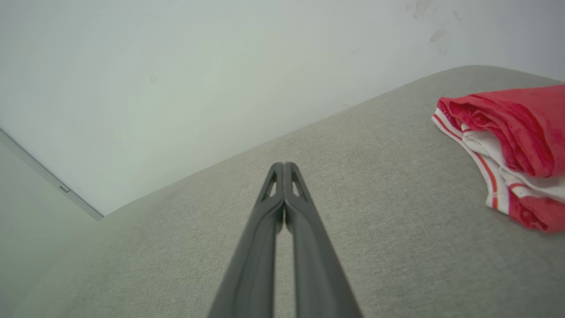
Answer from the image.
Checking: how far is the surface at [315, 180] from my camera right now? Round it. Say it as you would aloud.
thirty centimetres

From this vantage point, how far off is the garment at pixel [508, 141]? Round it. Say it as you would aloud.
eighteen centimetres

I wonder if the surface at [434, 236] is further away from the camera than the surface at [126, 211]. (yes/no)
no

What's the distance between the garment at pixel [508, 141] and the surface at [419, 142]? Round it. Say it as you would aloud.
ten centimetres

Distance from camera: which is greater, the surface at [239, 96] or the surface at [419, 142]?
the surface at [239, 96]

